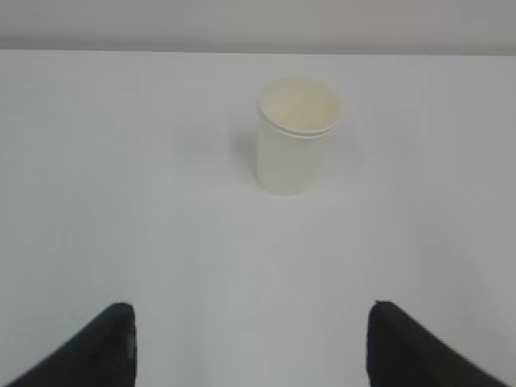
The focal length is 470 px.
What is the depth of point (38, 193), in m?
0.412
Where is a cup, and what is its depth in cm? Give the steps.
Location: (299, 109)
Edges: (264, 187), (310, 80)
Size in pixels = sqrt((310 - 264)^2 + (187 - 80)^2) = 116 px
Actual size ≈ 10.2 cm
Distance from the camera = focal length * actual size / size in pixels = 470 * 10.2 / 116 = 41.3 cm
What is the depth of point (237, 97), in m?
0.521
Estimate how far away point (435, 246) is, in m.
0.415
